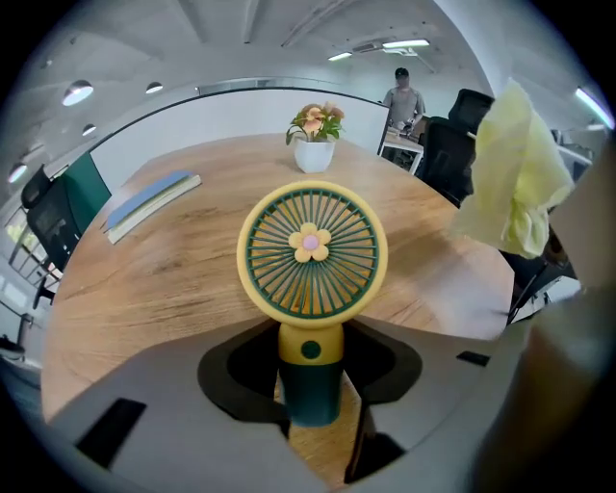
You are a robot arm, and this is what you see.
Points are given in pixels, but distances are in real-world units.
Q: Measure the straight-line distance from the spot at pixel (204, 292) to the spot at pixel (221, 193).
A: 187 mm
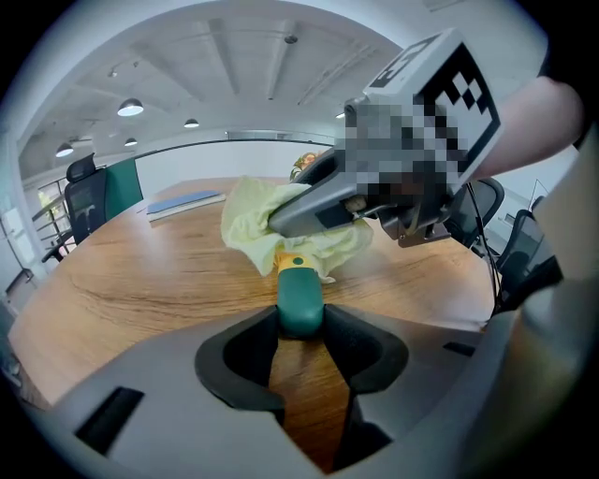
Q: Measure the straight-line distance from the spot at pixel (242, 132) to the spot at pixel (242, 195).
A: 6087 mm
